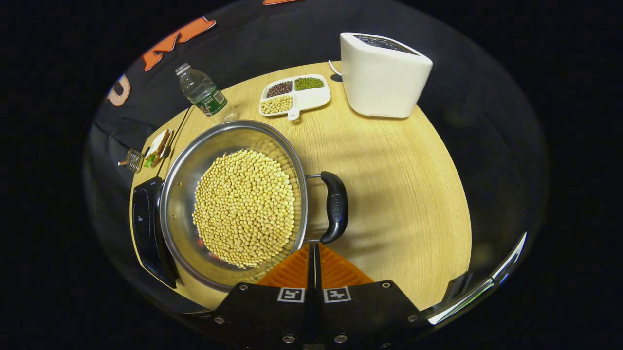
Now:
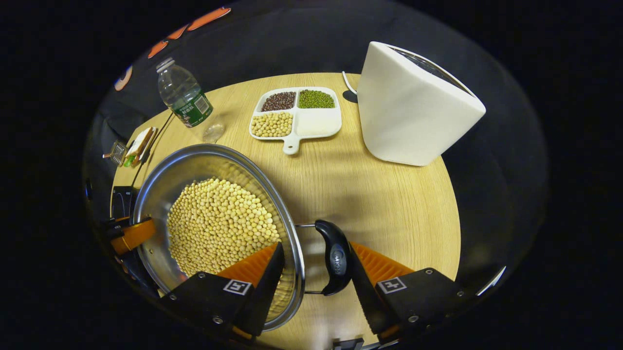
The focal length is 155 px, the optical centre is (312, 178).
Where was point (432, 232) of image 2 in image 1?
[427, 171]
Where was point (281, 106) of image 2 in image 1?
[282, 92]
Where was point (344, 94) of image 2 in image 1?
[332, 77]
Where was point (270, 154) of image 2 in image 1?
[278, 125]
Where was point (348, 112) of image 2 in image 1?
[336, 89]
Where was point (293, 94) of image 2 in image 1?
[290, 83]
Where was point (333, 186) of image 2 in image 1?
[330, 139]
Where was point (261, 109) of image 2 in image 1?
[266, 96]
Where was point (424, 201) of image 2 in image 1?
[411, 145]
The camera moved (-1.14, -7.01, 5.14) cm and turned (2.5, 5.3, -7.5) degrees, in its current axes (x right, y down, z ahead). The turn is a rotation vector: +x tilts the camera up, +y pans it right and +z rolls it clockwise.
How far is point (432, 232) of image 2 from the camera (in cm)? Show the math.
Match in image 1: (427, 171)
Lens distortion: too large to triangulate
Depth by eye ≈ 16.3 cm
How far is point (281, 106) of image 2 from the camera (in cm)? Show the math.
Match in image 1: (282, 92)
Lens distortion: too large to triangulate
Depth by eye ≈ 25.2 cm
